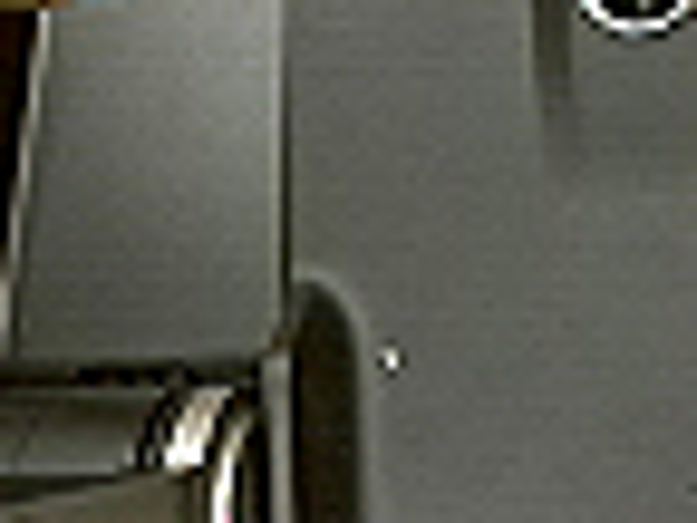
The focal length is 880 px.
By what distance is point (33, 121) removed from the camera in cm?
52.2

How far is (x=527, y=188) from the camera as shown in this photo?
1.366 feet

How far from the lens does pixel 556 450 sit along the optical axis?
1.313ft

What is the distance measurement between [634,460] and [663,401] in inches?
1.14

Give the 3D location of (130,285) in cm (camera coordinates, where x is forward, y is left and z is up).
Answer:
(48.8, 12.3, -1.4)

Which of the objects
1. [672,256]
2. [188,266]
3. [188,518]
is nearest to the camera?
[188,518]

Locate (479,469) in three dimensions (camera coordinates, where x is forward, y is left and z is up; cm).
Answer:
(40.4, -6.0, -9.6)

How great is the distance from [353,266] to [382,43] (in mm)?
113

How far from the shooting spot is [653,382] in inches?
15.57

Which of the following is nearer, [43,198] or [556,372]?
[556,372]

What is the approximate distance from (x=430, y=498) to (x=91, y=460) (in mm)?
156

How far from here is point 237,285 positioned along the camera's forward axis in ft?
1.534

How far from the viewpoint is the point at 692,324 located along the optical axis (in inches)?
15.51

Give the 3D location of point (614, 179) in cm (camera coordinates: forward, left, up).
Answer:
(40.8, -12.2, 3.8)

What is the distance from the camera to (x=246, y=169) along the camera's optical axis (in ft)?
1.573

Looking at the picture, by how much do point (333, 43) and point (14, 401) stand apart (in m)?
0.232

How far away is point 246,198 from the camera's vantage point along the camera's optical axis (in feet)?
1.562

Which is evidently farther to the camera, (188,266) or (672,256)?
(188,266)

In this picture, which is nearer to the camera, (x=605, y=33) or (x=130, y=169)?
(x=605, y=33)

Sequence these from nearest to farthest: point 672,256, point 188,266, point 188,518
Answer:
point 188,518
point 672,256
point 188,266

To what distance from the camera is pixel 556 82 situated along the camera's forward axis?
0.418 m

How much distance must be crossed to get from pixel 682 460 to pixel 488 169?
6.19 inches

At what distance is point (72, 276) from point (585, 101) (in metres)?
0.295
